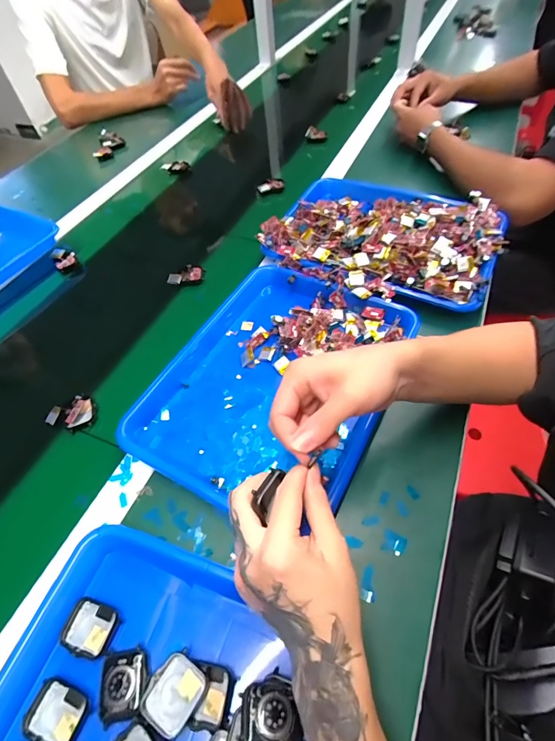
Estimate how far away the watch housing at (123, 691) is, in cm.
29.7
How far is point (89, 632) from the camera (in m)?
0.32
